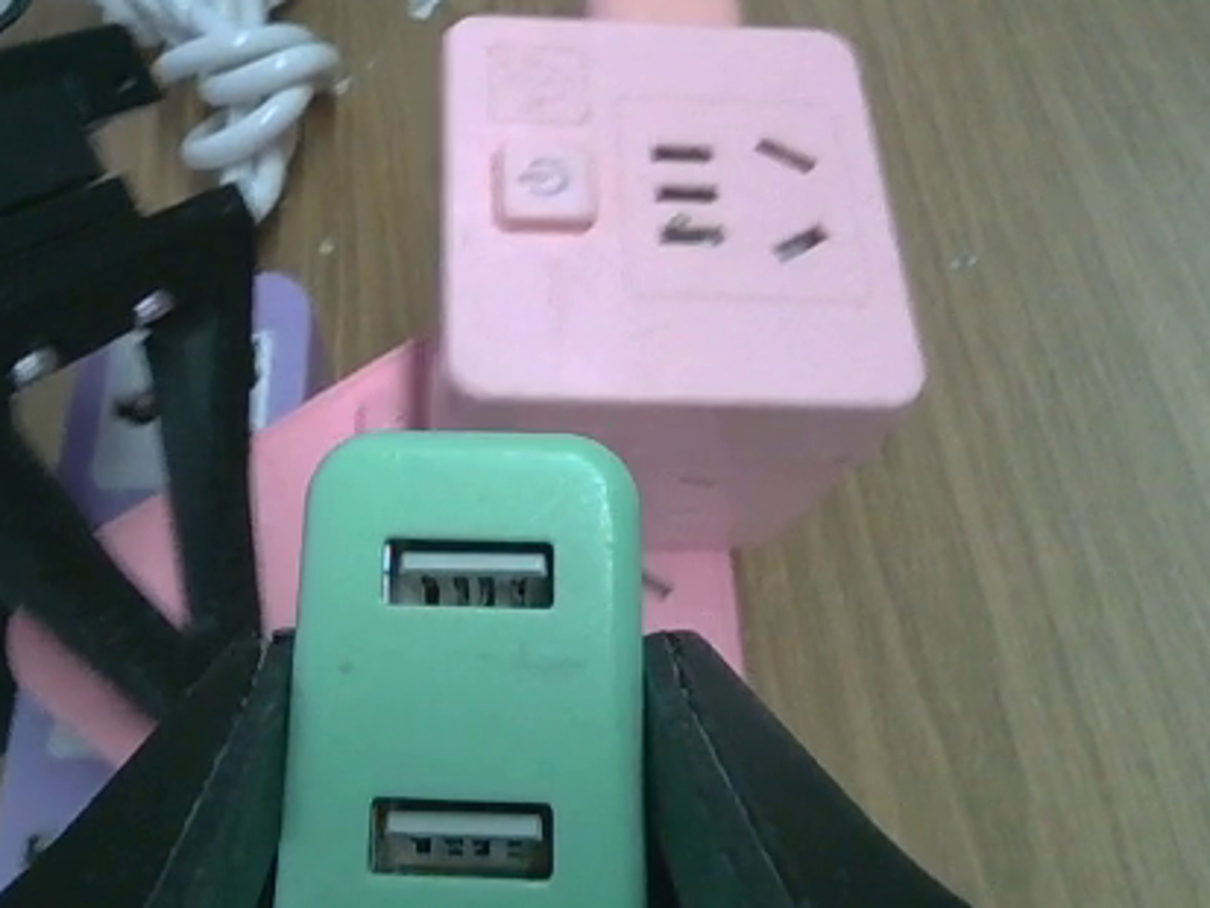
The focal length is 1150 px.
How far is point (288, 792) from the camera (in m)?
0.082
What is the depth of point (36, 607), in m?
0.148
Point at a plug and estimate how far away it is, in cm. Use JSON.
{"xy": [461, 777], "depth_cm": 8.1}
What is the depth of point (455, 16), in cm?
30.4
